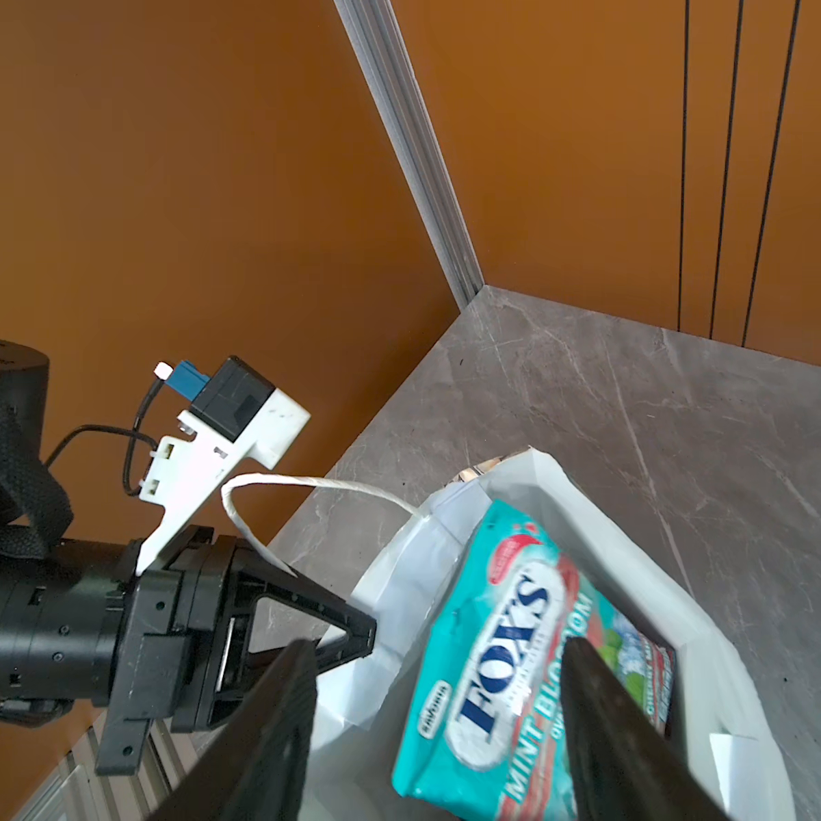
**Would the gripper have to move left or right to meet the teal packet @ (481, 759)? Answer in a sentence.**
With respect to the fingers, the teal packet @ (481, 759) is located on the right.

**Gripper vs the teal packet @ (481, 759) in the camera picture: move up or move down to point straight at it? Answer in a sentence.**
To be aimed dead at the teal packet @ (481, 759), I should move in my camera view down.

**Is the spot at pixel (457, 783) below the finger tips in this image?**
Yes.

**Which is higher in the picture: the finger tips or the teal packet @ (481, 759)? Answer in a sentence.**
The finger tips are higher in the picture.

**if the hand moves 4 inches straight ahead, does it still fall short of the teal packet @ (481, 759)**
no

